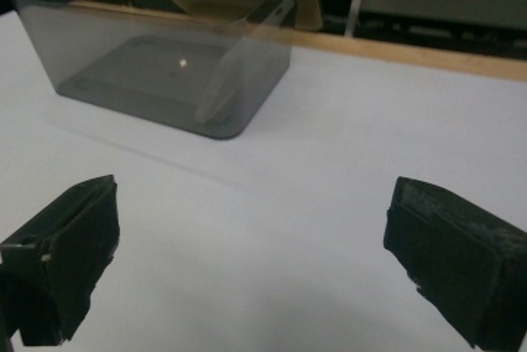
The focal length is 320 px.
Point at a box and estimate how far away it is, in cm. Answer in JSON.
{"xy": [177, 62], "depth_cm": 23.8}
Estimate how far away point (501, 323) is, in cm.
6.0
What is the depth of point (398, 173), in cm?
23.8
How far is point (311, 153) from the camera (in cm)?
25.9
